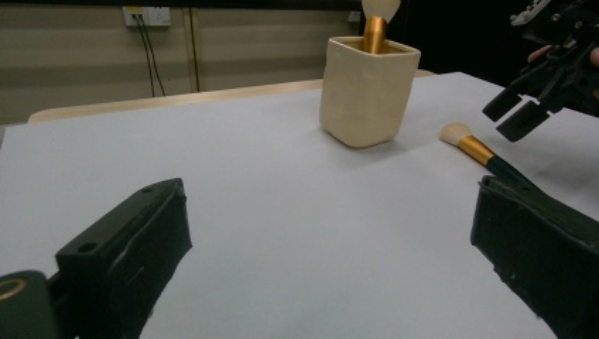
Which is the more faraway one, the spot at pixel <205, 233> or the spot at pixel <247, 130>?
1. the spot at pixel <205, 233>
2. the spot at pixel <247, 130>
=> 2
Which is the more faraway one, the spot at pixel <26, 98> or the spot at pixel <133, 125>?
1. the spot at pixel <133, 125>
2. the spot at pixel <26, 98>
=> 2
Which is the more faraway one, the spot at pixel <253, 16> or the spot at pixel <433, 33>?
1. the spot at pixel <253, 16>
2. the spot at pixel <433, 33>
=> 1
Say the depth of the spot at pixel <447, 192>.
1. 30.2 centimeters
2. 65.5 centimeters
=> 1
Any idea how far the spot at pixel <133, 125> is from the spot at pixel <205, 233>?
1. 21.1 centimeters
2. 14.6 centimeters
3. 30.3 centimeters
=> 1
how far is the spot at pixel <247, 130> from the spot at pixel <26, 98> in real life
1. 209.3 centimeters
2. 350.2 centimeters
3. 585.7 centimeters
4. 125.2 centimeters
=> 4
